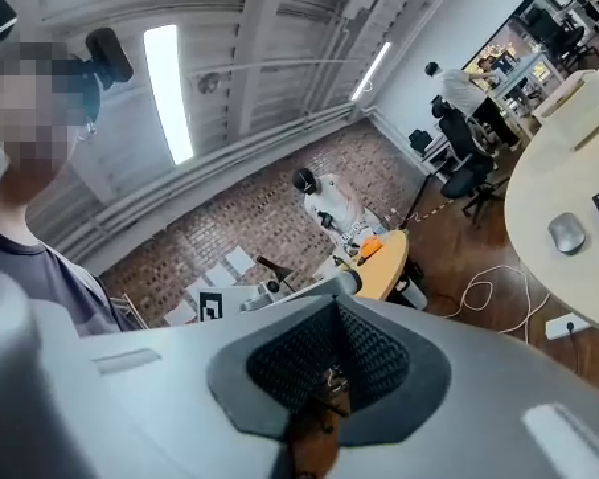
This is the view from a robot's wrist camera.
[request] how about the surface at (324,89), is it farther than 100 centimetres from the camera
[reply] yes
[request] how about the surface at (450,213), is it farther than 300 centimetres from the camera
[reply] no
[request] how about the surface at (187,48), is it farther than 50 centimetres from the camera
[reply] yes
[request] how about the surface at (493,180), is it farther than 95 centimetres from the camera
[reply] yes
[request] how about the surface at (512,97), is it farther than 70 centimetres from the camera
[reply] yes
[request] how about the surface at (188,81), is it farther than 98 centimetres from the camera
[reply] yes
